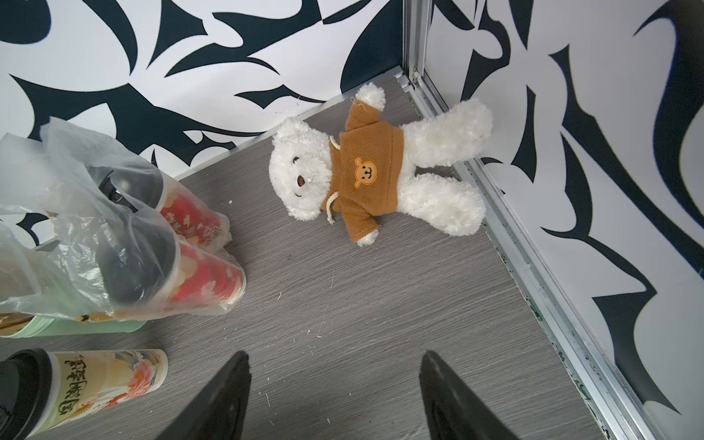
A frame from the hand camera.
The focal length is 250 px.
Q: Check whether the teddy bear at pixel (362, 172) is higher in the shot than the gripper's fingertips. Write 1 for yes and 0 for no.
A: 1
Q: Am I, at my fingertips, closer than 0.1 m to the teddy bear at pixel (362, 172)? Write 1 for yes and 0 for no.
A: 0
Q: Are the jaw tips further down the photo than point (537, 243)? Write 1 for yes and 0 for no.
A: 1
